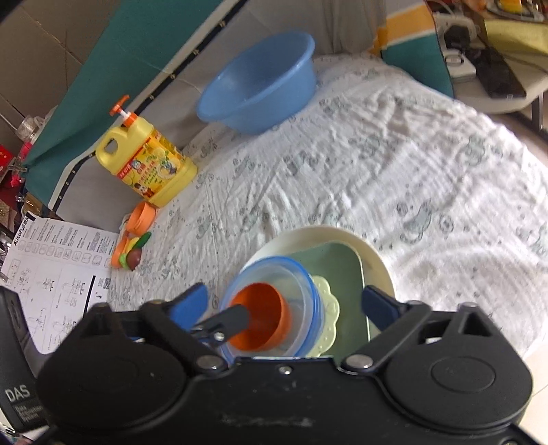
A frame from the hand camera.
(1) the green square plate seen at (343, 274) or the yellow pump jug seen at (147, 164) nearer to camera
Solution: The green square plate.
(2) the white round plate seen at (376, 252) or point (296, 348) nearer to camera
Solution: Point (296, 348).
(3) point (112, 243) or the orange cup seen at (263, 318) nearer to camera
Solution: The orange cup seen at (263, 318).
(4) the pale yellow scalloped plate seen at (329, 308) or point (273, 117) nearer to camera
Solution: The pale yellow scalloped plate seen at (329, 308).
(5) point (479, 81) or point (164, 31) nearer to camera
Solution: Point (479, 81).
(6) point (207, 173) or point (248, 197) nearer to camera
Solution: Point (248, 197).
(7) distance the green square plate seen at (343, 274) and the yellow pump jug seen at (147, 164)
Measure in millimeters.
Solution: About 470 millimeters.
